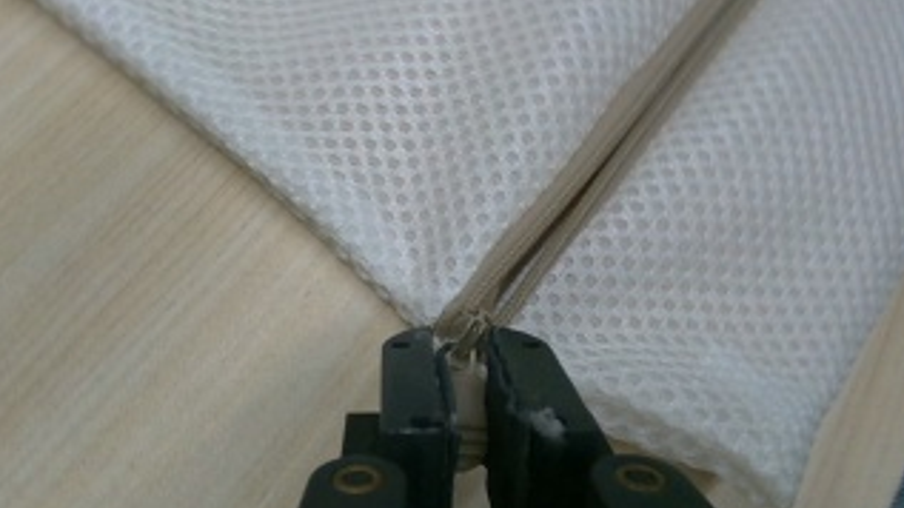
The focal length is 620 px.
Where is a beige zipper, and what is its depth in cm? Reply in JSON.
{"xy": [491, 298], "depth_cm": 15.0}
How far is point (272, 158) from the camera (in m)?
0.157
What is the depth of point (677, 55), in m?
0.165
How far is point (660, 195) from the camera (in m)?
0.156
